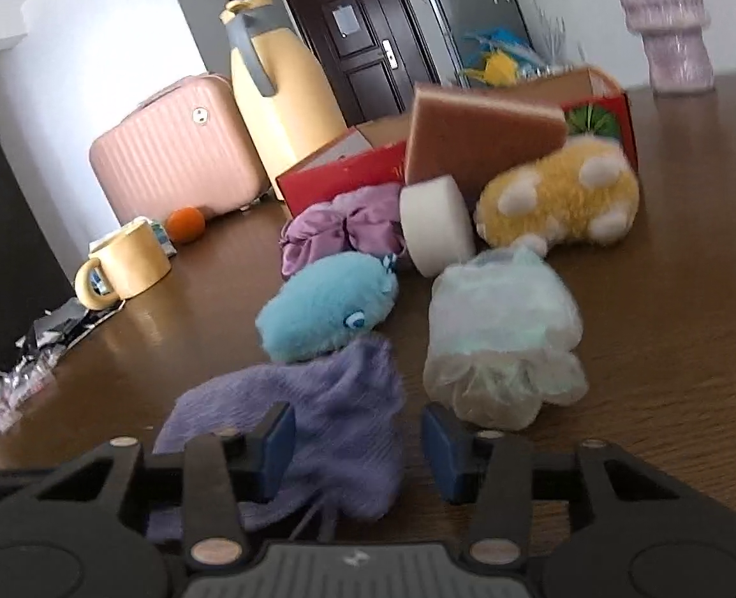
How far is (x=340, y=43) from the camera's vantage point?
443.3cm

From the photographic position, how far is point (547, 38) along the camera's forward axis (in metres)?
2.179

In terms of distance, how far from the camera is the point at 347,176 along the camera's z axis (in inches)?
16.64

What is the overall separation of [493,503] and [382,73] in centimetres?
503.6

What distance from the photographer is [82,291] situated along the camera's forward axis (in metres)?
0.517

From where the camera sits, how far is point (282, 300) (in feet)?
0.906

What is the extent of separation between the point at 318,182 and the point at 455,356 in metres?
0.313

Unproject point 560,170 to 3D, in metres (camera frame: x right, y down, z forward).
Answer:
(0.112, -0.075, 0.254)

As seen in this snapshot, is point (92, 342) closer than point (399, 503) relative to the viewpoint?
No

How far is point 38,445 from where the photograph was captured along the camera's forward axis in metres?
0.304

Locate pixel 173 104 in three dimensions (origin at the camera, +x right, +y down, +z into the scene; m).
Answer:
(-0.310, -0.312, 0.672)

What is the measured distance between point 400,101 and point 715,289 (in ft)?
16.054

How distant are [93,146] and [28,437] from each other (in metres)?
0.592

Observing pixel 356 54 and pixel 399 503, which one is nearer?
pixel 399 503

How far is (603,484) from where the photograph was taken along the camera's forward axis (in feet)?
0.252

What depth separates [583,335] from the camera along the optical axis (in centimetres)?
20.4

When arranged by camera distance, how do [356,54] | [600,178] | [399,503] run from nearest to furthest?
[399,503]
[600,178]
[356,54]
